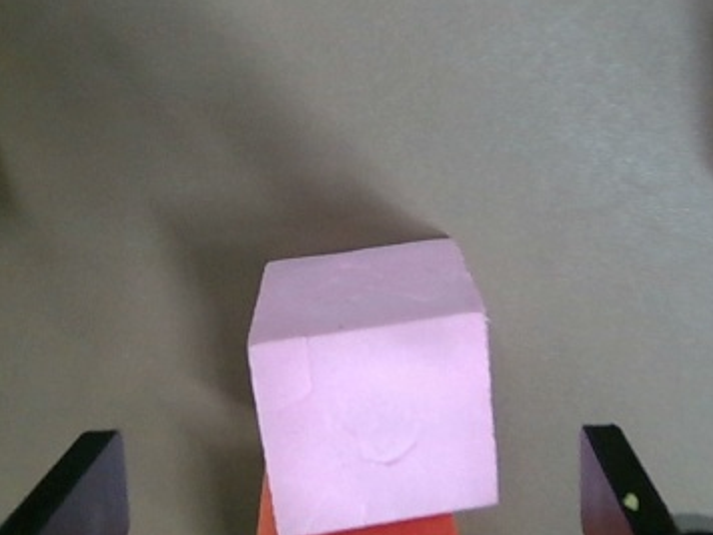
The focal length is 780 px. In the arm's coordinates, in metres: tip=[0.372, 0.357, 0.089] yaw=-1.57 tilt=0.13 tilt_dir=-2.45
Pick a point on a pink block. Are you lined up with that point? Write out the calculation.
Pink block: at (371, 337)
Spot straight below the gripper: (349, 355)
Error right in the image ≈ 0.006 m
Error up in the image ≈ 0.005 m
Image right, in the arm's axes = (cos(yaw), sin(yaw)) = (cos(-1.57), sin(-1.57)) = (0.001, -1.000)
Image up, in the arm's axes = (-sin(yaw), cos(yaw)) = (1.000, 0.001)
Move = error right × image right + error up × image up = 0.006 × (0.001, -1.000) + 0.005 × (1.000, 0.001) = (0.005, -0.006) m
Target = tip + move = (0.372, 0.357) + (0.005, -0.006) = (0.377, 0.351) m
Distance to move = √(0.005² + (-0.006)²) = 0.008 m
Lined up (within 0.02 m)? 0.008 < 0.02, so yes
